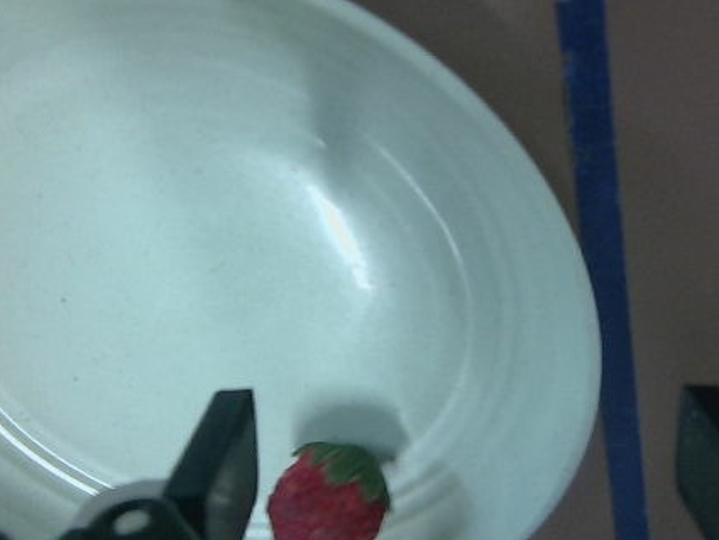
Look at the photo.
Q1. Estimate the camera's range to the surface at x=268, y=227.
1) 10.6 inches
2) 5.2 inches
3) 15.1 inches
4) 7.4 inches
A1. 4

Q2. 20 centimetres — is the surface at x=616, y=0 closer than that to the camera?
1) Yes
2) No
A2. 1

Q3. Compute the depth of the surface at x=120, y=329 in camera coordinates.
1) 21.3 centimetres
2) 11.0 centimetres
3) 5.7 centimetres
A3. 1

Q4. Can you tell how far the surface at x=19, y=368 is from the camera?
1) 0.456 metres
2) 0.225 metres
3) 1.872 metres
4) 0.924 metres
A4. 2

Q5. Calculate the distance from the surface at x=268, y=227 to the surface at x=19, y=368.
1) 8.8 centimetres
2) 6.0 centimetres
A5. 1

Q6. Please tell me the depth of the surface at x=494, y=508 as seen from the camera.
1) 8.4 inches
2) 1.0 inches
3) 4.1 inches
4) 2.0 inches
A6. 1

